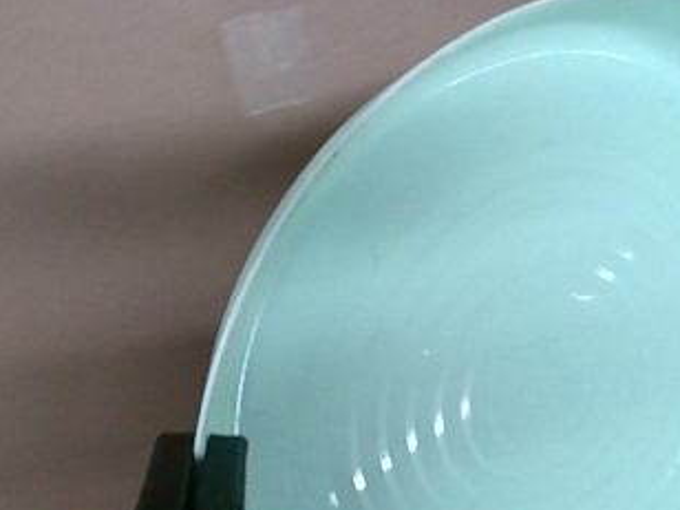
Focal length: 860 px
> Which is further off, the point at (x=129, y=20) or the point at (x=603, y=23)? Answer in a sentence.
For the point at (x=129, y=20) versus the point at (x=603, y=23), the deeper object is the point at (x=129, y=20).
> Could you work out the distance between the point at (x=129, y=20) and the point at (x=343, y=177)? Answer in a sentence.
A straight line from the point at (x=129, y=20) to the point at (x=343, y=177) would be 12.6 cm long.
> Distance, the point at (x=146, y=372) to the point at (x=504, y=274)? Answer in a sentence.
Measured in 3D, the distance from the point at (x=146, y=372) to the point at (x=504, y=274) is 14.2 cm.
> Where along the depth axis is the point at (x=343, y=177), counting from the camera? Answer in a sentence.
The point at (x=343, y=177) appears at a camera distance of 16.2 cm.
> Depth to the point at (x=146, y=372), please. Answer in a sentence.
The point at (x=146, y=372) sits 28.0 cm from the camera.
